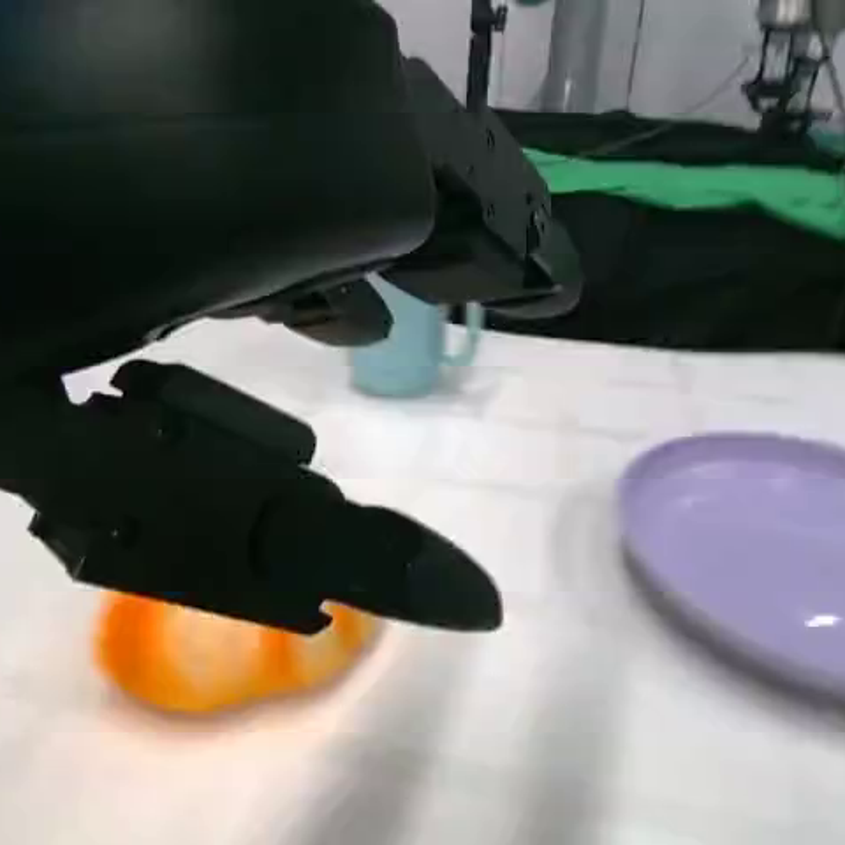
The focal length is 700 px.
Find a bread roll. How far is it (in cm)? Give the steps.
Position in the image: (219, 652)
Edge pixels: (93, 652), (354, 665)
Apparent size = sqrt((354 - 93)^2 + (665 - 652)^2) = 261 px
Physical size ≈ 10.0 cm
Depth = focal length * physical size / apparent size = 700 * 10.0 / 261 = 26.8 cm
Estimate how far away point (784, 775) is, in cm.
24.4
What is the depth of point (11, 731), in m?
0.244
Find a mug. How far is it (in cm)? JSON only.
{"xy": [412, 352], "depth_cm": 49.0}
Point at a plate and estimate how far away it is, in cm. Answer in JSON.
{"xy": [826, 564], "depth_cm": 34.6}
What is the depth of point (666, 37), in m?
1.867
